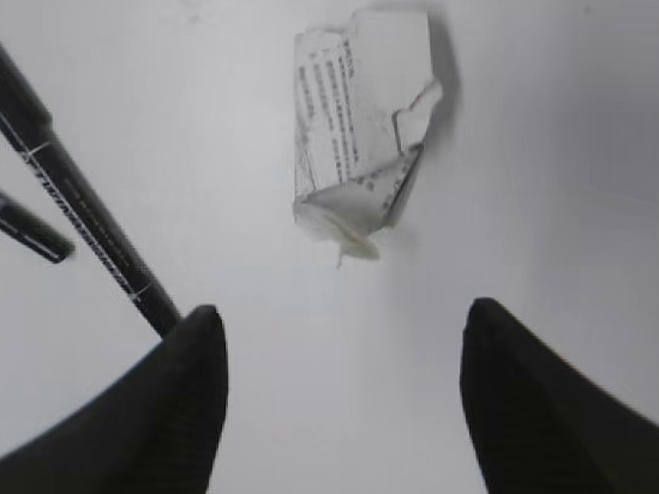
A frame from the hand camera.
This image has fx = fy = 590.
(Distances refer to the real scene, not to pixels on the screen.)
Prompt: need distance point column 19, row 90 to point column 358, row 440
Use a full sentence.
Response: Measured in 3D, the distance from point column 19, row 90 to point column 358, row 440 is 18.6 cm.

Prompt: How far from the camera would you say the waste paper at column 361, row 127 is? Use a full sentence.
Response: Along the camera's viewing axis, the waste paper at column 361, row 127 is 18.5 cm out.

Prompt: Is it point column 582, row 6 or point column 19, row 90 that's closer to the camera? Use a full sentence.
Response: Point column 582, row 6 and point column 19, row 90 differ in depth, and the closer of them is point column 582, row 6.

Prompt: From where this photo was taken, how far away is point column 31, row 405? Use a full sentence.
Response: From the viewpoint of this photo, point column 31, row 405 is 26.2 cm away.

Prompt: Point column 544, row 102 and point column 358, row 440: which of them is farther from the lens? Use a full sentence.
Response: Checking point column 544, row 102 against point column 358, row 440, the farther from the camera turns out to be point column 358, row 440.

Prompt: How much distance separates the camera from point column 581, row 139? Use a full sentence.
Response: Point column 581, row 139 sits 19.5 cm from the camera.

Prompt: How far off is point column 238, row 462 from whoever took this picture? Use a full sentence.
Response: The estimated depth of point column 238, row 462 from the camera is 26.2 cm.

Prompt: How far is it from point column 238, row 462 over to point column 581, row 139? Use a full sentence.
Response: The estimated distance from point column 581, row 139 to point column 238, row 462 is 19.1 cm.

